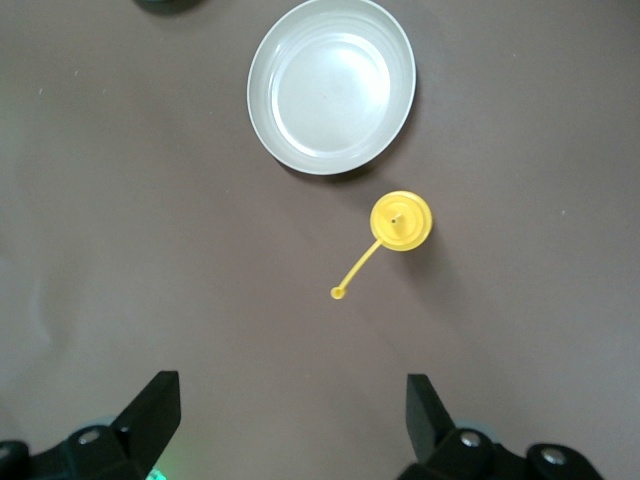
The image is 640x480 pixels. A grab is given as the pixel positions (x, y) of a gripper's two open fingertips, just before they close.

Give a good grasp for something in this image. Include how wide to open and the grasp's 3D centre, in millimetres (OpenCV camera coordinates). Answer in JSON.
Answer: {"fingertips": [[396, 181], [406, 262]], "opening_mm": 70, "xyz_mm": [67, -16, 327]}

